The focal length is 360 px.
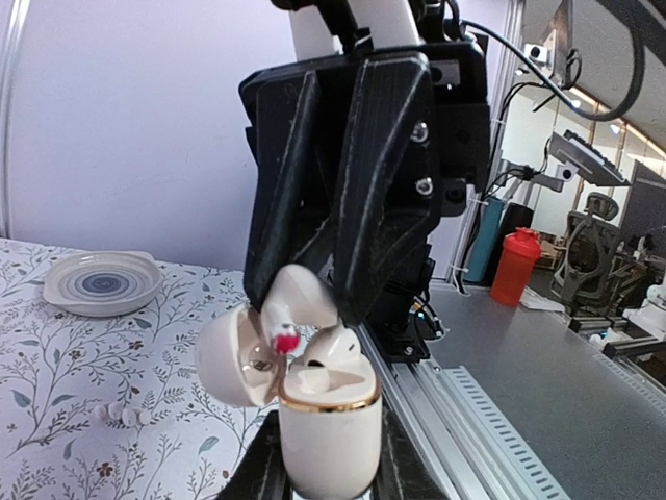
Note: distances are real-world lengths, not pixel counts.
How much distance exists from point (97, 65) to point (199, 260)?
17.19 inches

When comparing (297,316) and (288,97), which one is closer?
(297,316)

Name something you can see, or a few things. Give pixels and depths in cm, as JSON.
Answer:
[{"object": "white plate", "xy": [102, 282], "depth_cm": 45.3}, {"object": "cream charging case", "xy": [328, 427], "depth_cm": 5.9}]

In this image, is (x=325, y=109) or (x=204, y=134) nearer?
(x=325, y=109)

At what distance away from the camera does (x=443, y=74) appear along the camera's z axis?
115 millimetres

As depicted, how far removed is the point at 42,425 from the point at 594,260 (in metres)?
2.920

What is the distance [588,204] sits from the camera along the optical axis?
2110mm

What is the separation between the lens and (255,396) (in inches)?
2.56

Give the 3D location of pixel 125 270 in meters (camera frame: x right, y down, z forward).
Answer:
(-0.328, 0.040, 0.506)

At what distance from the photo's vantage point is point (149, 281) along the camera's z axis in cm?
49.1

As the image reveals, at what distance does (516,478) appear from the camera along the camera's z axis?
26.2 centimetres

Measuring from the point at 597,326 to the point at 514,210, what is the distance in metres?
0.349

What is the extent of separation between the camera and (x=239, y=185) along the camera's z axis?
637 mm

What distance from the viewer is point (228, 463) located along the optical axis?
0.249 m

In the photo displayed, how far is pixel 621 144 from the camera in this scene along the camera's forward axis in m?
3.598

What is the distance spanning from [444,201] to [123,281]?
497mm

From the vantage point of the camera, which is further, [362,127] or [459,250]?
[459,250]

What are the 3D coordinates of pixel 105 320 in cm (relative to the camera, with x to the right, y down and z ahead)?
(-28.9, 9.6, 38.9)
